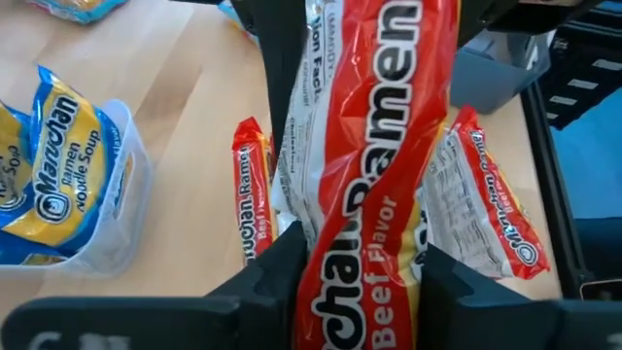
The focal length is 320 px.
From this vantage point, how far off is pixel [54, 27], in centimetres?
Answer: 39.1 centimetres.
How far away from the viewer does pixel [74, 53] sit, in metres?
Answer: 0.376 metres.
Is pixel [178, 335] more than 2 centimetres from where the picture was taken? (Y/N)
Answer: Y.
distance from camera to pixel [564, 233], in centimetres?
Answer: 33.7 centimetres.
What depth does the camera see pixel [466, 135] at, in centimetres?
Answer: 24.7 centimetres.
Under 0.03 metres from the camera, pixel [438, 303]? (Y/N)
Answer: N.
